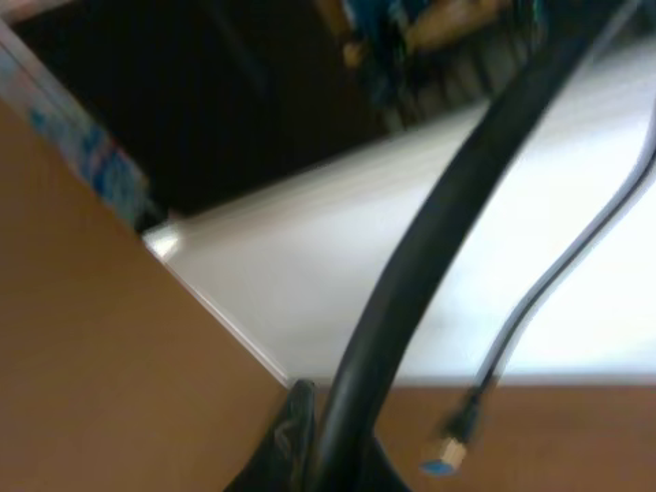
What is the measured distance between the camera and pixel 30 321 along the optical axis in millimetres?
597

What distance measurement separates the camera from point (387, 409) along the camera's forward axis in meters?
0.725

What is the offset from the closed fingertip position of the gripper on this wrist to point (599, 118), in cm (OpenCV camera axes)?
(22.7, -14.0, 27.0)

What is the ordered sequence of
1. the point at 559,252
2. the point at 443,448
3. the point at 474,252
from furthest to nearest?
the point at 443,448, the point at 474,252, the point at 559,252

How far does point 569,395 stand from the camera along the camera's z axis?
1.891 feet

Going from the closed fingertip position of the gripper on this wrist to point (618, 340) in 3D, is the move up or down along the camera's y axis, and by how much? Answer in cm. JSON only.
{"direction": "down", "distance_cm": 8.1}

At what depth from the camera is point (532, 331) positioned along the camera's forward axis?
569mm

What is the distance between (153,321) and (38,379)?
177mm

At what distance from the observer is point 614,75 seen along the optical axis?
341mm

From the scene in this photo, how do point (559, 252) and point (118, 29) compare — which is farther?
point (118, 29)

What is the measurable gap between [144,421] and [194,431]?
0.308 feet

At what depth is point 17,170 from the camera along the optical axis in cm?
62.0

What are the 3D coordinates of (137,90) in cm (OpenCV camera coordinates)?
(-30.2, -24.6, 70.3)

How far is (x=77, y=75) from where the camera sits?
0.693 metres

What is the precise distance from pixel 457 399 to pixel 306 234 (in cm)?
34.2

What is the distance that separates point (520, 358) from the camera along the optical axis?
24.16 inches

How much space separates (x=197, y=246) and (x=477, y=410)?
1.594 feet

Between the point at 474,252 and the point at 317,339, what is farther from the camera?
the point at 317,339

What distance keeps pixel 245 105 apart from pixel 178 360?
0.436m

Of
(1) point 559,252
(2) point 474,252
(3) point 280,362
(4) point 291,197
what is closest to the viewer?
(1) point 559,252

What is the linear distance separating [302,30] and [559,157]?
20.98 inches

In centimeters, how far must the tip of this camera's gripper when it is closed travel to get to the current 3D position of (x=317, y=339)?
68.0

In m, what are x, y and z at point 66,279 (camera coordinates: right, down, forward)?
(-0.377, 0.048, 0.639)

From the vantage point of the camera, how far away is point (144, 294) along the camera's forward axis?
0.720 meters

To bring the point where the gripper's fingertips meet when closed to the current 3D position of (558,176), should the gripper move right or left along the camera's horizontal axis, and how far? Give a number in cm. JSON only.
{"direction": "right", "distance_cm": 21.7}

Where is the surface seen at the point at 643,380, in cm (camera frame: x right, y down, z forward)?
(39.0, 16.7, 54.0)
